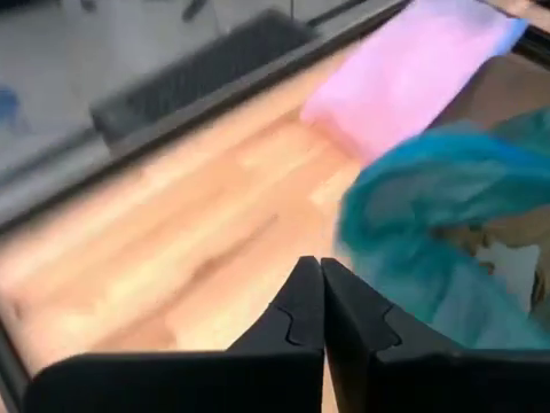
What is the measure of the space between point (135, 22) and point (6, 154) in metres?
0.941

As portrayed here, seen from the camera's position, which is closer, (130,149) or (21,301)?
(21,301)

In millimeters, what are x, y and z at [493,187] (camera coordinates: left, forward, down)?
(-120, 199, -10)

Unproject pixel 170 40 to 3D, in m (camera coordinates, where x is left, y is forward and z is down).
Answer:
(0.520, 1.868, -0.823)

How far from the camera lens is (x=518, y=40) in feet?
2.095

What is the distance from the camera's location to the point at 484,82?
1.959 ft

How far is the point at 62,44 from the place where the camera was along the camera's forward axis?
5.959 ft

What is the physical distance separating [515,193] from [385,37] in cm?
49.0

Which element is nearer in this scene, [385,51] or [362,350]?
[362,350]

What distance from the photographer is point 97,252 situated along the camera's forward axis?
0.423 metres

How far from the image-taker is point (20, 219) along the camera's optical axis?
0.436m

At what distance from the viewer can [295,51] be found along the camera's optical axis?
61.1 cm

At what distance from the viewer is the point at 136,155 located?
49.6cm

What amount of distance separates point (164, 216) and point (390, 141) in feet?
1.008

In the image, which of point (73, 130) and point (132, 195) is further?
point (73, 130)

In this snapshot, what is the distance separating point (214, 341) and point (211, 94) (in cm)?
35.1

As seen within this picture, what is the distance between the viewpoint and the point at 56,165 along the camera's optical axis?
143.5 cm

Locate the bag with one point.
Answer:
[458, 196]
